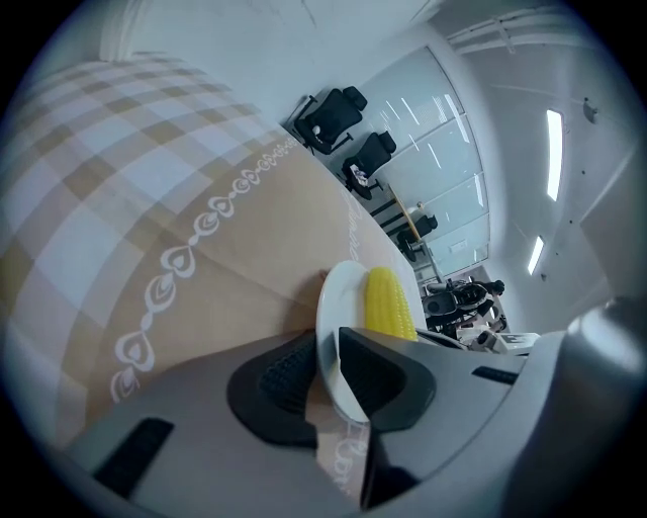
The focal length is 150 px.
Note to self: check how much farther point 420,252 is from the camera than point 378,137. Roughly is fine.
1.4 m.
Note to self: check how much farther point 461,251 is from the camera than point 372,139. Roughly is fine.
1.5 m.
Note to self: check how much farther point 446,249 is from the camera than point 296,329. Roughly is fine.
3.1 m.
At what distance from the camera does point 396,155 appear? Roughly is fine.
1.9 m.
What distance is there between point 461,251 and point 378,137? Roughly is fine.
3.5 m.
